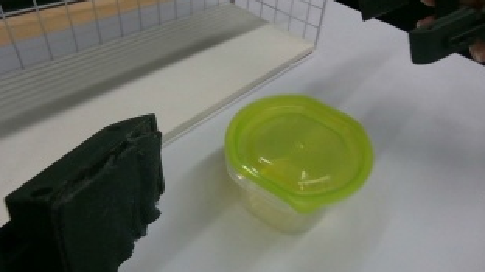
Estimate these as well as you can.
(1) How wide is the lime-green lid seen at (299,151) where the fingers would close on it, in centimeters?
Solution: 10.1
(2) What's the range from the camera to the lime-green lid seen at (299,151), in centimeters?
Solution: 24.8
